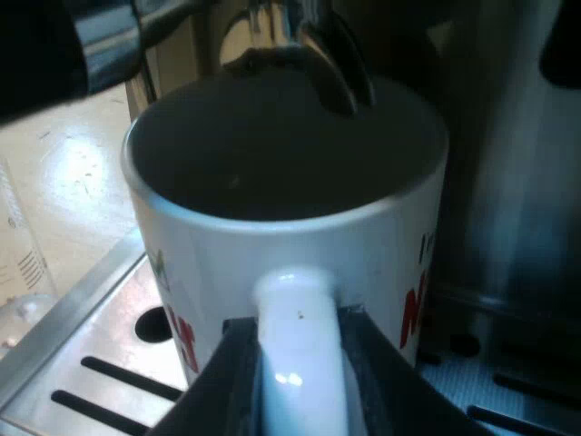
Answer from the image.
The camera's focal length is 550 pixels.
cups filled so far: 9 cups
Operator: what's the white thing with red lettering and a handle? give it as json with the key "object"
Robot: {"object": "mug"}
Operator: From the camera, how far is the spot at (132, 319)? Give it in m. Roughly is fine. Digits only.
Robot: 0.22
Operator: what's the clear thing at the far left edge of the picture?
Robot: a clear container with markings
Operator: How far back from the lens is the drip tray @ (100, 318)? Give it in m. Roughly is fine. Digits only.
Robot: 0.22
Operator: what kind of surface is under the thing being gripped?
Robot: it's a shiny metal surface with slots and round holes in it.
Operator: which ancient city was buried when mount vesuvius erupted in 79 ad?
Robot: pompeii was buried by that eruption.
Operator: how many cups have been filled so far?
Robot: 9 cups
